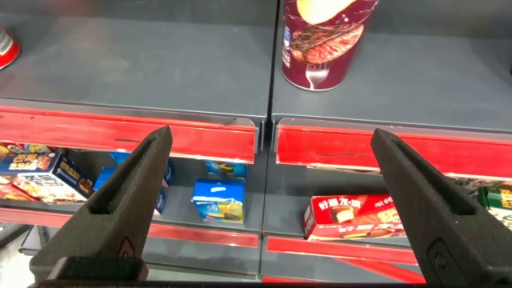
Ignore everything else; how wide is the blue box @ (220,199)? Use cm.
9.7 centimetres
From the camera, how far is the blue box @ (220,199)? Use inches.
18.9 inches
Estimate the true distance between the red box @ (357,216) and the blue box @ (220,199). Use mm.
251 millimetres
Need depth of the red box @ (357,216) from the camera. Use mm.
471 millimetres
